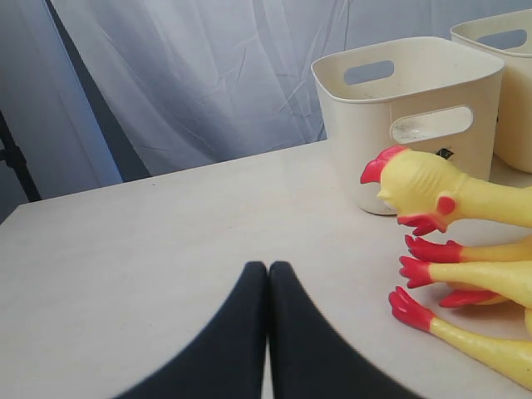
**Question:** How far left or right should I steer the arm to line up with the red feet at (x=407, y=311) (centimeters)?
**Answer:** right: 11.0 centimetres

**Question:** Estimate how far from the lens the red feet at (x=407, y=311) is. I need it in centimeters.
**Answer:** 32.2 centimetres

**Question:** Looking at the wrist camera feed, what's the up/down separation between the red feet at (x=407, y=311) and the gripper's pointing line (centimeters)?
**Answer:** down: 13.6 centimetres

